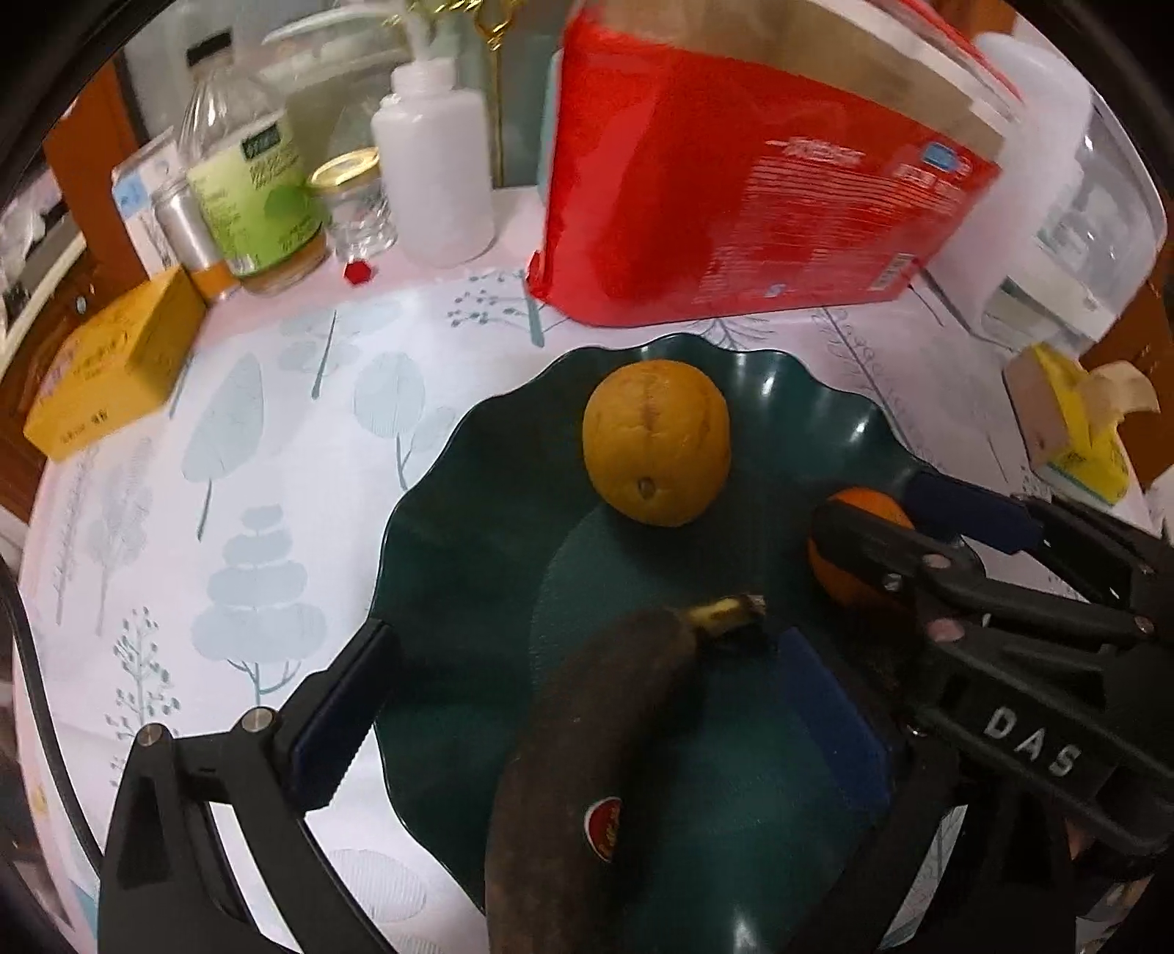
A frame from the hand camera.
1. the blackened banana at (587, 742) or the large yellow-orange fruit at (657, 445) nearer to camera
blackened banana
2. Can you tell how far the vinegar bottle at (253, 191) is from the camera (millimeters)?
159
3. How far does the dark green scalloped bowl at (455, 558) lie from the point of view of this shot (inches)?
5.6
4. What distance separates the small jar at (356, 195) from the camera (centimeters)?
19.9
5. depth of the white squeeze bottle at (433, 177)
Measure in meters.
0.183
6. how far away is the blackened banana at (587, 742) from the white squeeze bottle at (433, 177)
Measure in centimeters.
25.5
